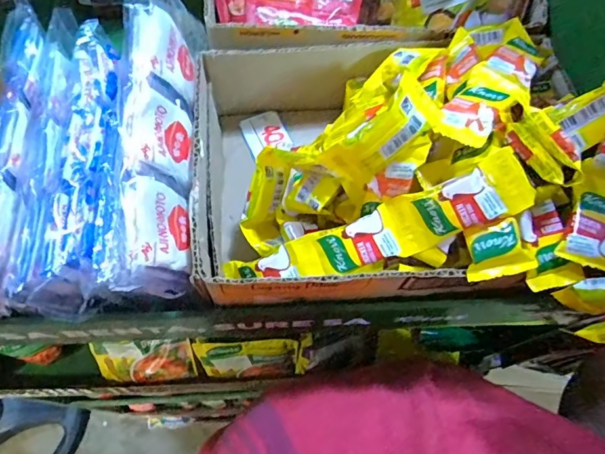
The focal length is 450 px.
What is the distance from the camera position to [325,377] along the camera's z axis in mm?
537

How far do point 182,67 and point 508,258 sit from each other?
240mm

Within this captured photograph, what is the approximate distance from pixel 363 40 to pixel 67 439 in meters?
1.380

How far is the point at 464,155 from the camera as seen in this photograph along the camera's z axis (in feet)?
0.909

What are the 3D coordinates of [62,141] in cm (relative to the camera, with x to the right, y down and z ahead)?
(-15.9, -5.7, 29.8)

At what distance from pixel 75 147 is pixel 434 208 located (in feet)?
0.759

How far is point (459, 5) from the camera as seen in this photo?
0.363 m

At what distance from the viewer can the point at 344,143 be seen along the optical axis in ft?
0.817

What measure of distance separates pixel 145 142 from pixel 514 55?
9.64 inches

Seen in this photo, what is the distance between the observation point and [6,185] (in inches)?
10.92

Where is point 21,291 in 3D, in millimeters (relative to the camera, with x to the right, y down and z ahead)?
(-157, 36, 250)

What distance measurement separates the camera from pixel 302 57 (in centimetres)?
34.9

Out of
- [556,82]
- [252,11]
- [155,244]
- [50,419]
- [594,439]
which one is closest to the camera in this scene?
[155,244]

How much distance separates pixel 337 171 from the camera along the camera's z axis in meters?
0.270

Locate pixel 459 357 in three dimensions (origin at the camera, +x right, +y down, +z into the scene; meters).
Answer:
(0.160, 0.133, 0.458)

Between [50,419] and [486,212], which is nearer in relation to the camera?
[486,212]

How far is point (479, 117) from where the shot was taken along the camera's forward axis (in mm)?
268

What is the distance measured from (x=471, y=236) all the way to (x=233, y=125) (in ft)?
0.716

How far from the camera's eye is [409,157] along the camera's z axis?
0.266m

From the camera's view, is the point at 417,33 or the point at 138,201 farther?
the point at 417,33

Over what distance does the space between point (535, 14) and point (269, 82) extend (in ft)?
0.738

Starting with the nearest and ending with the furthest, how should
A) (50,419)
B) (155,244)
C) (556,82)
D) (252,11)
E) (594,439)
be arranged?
1. (155,244)
2. (594,439)
3. (556,82)
4. (252,11)
5. (50,419)

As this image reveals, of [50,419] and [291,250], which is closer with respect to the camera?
[291,250]
